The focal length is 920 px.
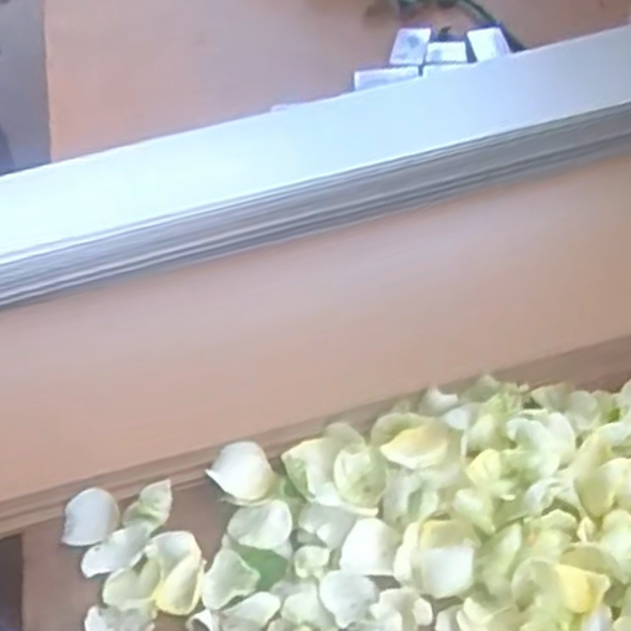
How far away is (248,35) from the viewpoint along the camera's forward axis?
121.4cm

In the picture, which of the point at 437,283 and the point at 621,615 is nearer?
the point at 621,615

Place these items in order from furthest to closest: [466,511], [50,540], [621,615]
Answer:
[50,540]
[466,511]
[621,615]

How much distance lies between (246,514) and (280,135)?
0.40 meters

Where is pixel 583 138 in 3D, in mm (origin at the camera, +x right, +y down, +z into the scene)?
(248, -161, 861)

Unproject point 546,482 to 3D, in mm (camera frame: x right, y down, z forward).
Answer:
(158, 114, 610)

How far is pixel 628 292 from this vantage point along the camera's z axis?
2.354ft

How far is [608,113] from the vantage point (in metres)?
0.86

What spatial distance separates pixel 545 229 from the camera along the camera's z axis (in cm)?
78.5

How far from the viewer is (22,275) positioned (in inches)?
32.36

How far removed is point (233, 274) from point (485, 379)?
260 mm

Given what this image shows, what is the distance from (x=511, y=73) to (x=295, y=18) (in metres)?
0.38

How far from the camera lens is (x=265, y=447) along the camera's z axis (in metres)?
0.70

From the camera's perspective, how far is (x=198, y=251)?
33.28 inches

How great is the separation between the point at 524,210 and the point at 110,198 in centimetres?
37.3

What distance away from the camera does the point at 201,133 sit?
91.4 cm

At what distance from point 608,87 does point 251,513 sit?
0.52 metres

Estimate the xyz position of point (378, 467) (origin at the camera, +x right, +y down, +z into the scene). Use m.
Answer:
(0.046, 0.111, 0.657)

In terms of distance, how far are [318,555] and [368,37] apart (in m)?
0.72

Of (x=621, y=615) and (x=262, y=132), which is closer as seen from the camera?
(x=621, y=615)

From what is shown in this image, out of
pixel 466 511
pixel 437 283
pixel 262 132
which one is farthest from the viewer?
pixel 262 132

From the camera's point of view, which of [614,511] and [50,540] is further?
[50,540]

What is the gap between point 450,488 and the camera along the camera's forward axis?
0.63 meters
